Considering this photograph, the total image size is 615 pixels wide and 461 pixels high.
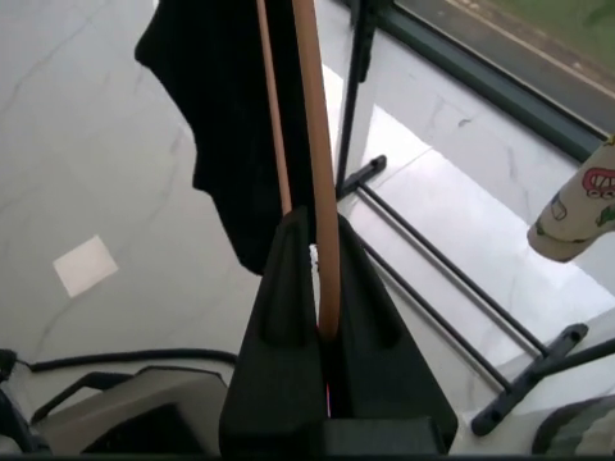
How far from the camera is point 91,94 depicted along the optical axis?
4.828 ft

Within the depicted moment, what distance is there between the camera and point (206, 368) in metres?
1.006

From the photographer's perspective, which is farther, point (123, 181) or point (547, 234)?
point (123, 181)

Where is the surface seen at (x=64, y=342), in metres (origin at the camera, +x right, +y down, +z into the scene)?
(-0.610, 0.282, 0.997)

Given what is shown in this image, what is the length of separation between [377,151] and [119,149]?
84.8 centimetres

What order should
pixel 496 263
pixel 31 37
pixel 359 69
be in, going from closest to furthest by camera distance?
pixel 359 69
pixel 496 263
pixel 31 37

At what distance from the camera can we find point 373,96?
1459 millimetres

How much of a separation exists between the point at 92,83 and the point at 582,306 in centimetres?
172.0

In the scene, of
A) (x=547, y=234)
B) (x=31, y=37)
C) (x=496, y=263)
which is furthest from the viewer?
(x=31, y=37)

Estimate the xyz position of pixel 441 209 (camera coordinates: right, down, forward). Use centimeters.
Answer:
(38.2, -6.2, 122.0)

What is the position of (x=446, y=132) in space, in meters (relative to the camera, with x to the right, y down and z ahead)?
(0.441, -0.314, 1.355)

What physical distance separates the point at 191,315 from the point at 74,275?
1.143 feet

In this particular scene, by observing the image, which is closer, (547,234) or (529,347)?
(547,234)

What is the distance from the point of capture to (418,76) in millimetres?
1483

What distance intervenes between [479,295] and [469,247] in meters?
0.137

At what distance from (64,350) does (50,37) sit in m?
1.351

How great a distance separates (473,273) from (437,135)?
0.476 m

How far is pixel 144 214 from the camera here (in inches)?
47.99

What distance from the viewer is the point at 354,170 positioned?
1.309m

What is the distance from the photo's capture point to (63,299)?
1056mm

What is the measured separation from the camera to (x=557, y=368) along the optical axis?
875 millimetres

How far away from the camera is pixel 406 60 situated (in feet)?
5.003
